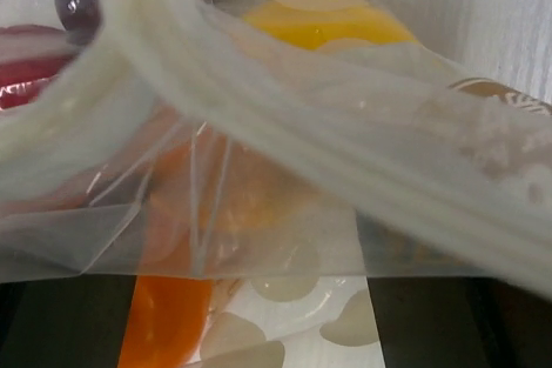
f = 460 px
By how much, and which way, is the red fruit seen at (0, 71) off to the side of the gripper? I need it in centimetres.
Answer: left 8.0
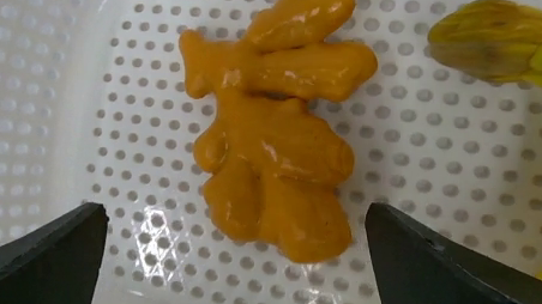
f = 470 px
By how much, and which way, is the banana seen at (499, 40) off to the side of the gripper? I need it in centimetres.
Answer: right 9.3
